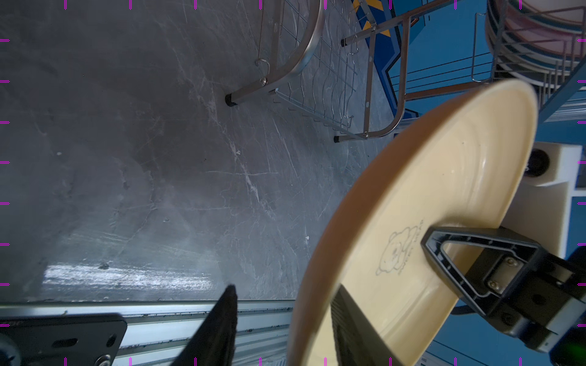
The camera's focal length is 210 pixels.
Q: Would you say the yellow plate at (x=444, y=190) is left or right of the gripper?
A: Right
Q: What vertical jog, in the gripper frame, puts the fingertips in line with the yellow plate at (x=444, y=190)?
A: Up by 1.8 centimetres
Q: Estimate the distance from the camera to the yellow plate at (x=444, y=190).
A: 14.2 centimetres
